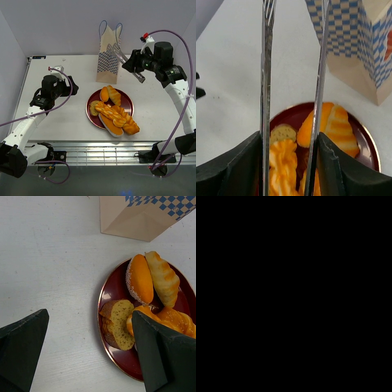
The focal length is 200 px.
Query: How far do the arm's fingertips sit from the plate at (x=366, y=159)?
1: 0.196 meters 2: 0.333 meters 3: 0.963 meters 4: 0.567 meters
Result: 2
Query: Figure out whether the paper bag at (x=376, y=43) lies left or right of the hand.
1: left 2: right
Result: 2
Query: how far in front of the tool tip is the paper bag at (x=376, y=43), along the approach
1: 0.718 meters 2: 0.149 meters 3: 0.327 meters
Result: 2
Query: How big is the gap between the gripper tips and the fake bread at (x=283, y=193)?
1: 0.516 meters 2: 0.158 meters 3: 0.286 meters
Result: 3
